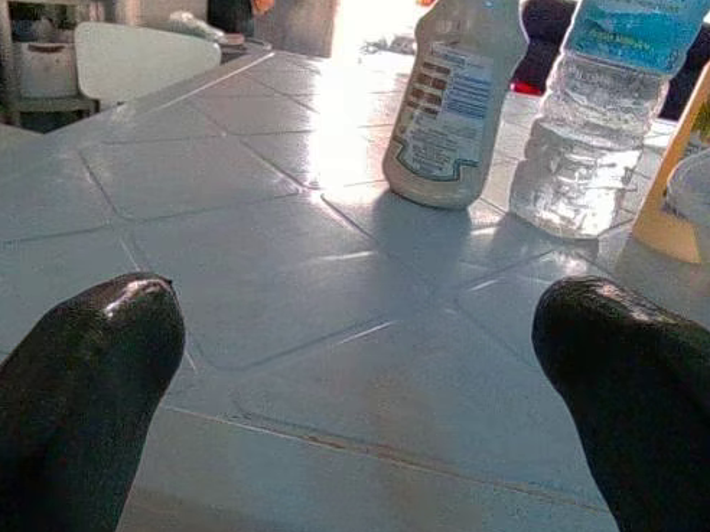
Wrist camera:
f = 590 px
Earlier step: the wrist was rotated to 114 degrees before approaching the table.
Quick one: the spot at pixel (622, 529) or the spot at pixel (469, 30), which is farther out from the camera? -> the spot at pixel (469, 30)
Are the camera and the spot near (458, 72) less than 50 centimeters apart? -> yes
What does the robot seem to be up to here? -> Possibly handling items on a table
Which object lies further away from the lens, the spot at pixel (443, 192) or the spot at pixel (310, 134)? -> the spot at pixel (310, 134)
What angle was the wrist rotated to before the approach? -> 114 degrees
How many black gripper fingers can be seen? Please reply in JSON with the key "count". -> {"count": 2}
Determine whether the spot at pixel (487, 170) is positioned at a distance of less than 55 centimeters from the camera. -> yes
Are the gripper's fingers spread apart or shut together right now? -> Open
